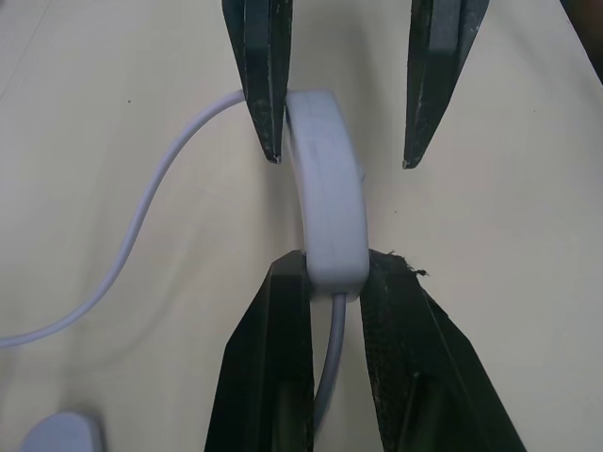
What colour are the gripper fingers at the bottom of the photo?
The gripper fingers at the bottom are black.
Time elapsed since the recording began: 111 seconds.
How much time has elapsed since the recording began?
111 seconds.
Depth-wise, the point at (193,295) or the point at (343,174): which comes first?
point at (343,174)
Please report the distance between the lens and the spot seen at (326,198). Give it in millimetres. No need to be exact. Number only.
81
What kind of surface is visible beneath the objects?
The objects are above a smooth, pale, plain surface.
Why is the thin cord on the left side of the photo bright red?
It is not red; it is whitish.
